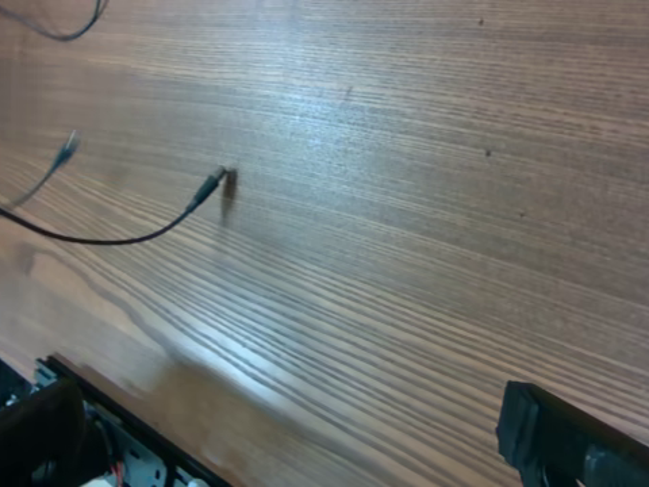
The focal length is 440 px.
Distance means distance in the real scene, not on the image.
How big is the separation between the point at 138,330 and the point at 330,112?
30.0 cm

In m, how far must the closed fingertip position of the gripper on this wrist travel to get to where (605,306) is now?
0.24

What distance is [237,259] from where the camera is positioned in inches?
15.14

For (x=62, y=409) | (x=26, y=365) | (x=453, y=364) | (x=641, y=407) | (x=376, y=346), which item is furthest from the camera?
(x=26, y=365)

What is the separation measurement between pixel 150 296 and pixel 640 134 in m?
0.42

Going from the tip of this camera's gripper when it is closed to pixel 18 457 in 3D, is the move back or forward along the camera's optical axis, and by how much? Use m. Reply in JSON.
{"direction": "back", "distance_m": 0.025}

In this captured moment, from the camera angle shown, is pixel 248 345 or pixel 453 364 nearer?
pixel 453 364

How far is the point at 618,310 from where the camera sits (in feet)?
0.85

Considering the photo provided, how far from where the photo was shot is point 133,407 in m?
0.46

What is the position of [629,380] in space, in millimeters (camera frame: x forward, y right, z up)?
(258, 173, -78)

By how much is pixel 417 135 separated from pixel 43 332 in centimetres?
51.5

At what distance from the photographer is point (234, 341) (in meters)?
0.39

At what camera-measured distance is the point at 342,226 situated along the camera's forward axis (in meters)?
0.34

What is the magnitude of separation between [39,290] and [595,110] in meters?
0.60

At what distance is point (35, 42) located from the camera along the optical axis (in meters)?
0.52

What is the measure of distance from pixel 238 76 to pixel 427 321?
25.5cm

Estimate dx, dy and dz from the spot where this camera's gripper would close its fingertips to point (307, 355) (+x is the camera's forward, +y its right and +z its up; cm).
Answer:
(26.2, -0.9, -5.6)

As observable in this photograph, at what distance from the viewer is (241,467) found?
1.296 feet

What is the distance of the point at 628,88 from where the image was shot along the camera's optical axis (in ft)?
0.82

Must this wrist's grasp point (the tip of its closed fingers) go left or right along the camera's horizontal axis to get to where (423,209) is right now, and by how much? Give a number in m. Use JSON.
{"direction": "right", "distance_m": 0.074}

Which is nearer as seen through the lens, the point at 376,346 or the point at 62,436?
the point at 62,436

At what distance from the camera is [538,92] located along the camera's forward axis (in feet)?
0.89

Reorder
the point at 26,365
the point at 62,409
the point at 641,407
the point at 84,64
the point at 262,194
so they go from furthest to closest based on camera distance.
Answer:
1. the point at 26,365
2. the point at 84,64
3. the point at 262,194
4. the point at 641,407
5. the point at 62,409

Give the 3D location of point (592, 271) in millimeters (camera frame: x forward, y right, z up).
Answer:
(263, 156, -16)

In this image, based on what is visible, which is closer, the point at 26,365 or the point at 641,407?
the point at 641,407

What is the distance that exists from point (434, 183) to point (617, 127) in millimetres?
105

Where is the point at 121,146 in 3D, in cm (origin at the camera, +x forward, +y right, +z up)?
(45.0, -21.5, 10.2)
